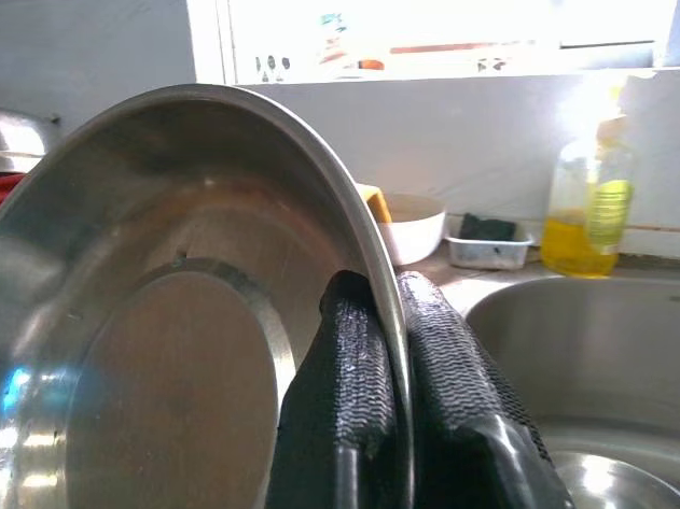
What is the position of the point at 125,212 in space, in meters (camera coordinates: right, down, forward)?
(-0.085, -0.017, 0.174)

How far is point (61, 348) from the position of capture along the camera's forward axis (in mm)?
178

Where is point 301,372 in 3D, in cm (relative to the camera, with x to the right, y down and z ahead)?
(-0.6, 1.8, 6.5)

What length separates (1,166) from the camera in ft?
1.541

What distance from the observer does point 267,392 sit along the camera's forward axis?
126 mm

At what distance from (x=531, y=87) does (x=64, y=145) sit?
44.4 centimetres

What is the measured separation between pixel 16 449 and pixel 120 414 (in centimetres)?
4.3

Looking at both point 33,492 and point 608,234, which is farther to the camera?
point 608,234

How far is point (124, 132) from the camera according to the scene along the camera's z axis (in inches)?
5.80

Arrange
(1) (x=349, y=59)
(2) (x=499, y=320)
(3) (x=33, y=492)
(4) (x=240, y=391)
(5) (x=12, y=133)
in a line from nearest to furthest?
(4) (x=240, y=391), (3) (x=33, y=492), (2) (x=499, y=320), (5) (x=12, y=133), (1) (x=349, y=59)

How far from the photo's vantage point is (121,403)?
0.523 feet

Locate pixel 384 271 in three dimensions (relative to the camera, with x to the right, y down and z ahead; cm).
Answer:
(0.8, 0.3, 7.8)

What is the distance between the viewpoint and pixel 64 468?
16.3cm

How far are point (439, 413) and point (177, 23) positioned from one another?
0.666 m

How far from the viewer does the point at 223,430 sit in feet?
0.430

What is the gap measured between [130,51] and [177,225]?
1.914 feet

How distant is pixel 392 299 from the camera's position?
0.076 meters

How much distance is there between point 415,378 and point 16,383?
0.173 m

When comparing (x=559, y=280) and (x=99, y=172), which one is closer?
(x=99, y=172)

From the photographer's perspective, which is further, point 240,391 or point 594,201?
point 594,201

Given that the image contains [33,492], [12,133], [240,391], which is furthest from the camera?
[12,133]

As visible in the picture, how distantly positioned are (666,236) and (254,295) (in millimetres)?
481

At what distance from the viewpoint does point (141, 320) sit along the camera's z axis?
0.546 ft
